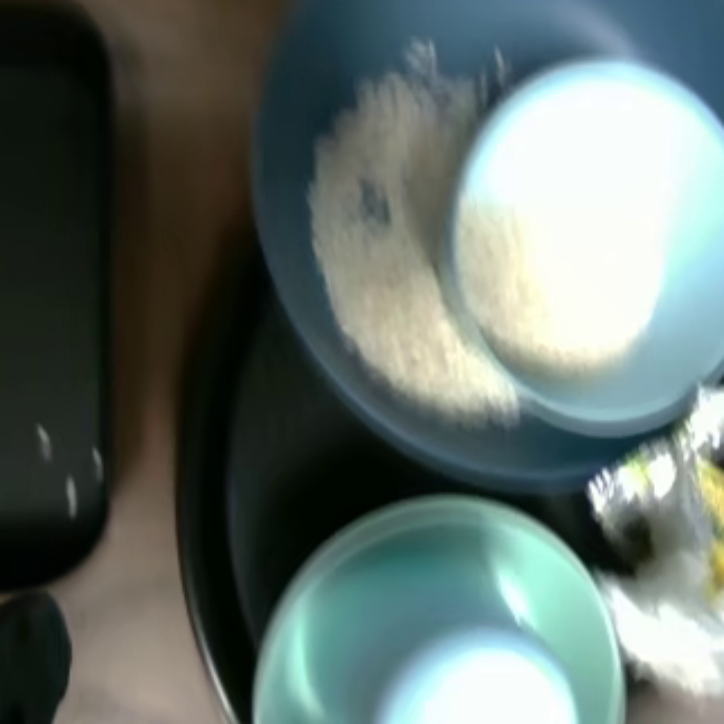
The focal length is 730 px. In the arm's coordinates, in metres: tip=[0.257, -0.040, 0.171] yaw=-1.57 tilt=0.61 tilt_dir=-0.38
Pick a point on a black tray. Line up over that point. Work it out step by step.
Black tray: at (284, 468)
Where the gripper would land: (287, 512)
Error right in the picture ~ -0.001 m
Error up in the picture ~ 0.016 m
Picture right, in the arm's axes = (cos(yaw), sin(yaw)) = (cos(-1.57), sin(-1.57)) = (0.001, -1.000)
Picture up, in the arm's axes = (-sin(yaw), cos(yaw)) = (1.000, 0.001)
Move = error right * picture right + error up * picture up = -0.001 * (0.001, -1.000) + 0.016 * (1.000, 0.001) = (0.016, 0.001) m
Target = tip + move = (0.257, -0.040) + (0.016, 0.001) = (0.273, -0.039) m
Length of the move = sqrt(0.016**2 + 0.001**2) = 0.016 m
Already lined up (within 0.02 m)? 0.016 < 0.02, so yes
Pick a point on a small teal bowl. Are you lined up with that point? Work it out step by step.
Small teal bowl: at (439, 626)
Where the gripper would land: (287, 512)
Error right in the picture ~ 0.037 m
Error up in the picture ~ -0.025 m
Picture right, in the arm's axes = (cos(yaw), sin(yaw)) = (cos(-1.57), sin(-1.57)) = (0.001, -1.000)
Picture up, in the arm's axes = (-sin(yaw), cos(yaw)) = (1.000, 0.001)
Move = error right * picture right + error up * picture up = 0.037 * (0.001, -1.000) + (-0.025) * (1.000, 0.001) = (-0.025, -0.037) m
Target = tip + move = (0.257, -0.040) + (-0.025, -0.037) = (0.232, -0.077) m
Length of the move = sqrt((-0.025)**2 + (-0.037)**2) = 0.045 m
Lined up (within 0.02 m)? 0.045 >= 0.02, so no
